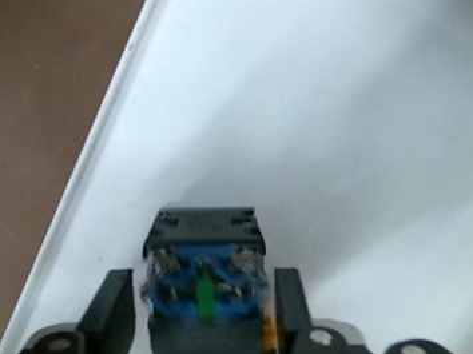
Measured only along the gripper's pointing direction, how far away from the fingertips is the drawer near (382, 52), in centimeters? 3 centimeters ahead.
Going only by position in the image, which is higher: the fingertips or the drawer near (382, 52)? In the image, the drawer near (382, 52) appears higher than the fingertips.
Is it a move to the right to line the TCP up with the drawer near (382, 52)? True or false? true
